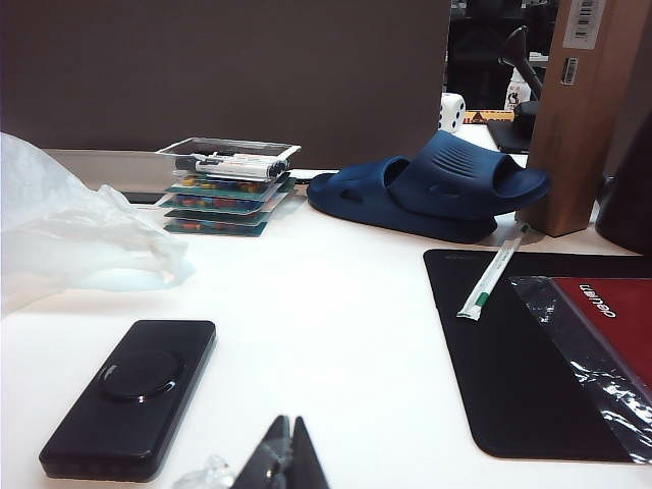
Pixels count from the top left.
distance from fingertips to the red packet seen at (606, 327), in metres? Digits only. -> 0.397
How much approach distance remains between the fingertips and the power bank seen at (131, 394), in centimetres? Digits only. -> 14.6
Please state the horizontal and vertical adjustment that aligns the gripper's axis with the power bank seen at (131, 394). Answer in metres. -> 0.127 to the left, 0.165 down
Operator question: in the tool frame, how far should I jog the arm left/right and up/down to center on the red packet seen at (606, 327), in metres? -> 0.242 to the right, 0.192 down
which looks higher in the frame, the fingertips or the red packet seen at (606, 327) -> the red packet seen at (606, 327)
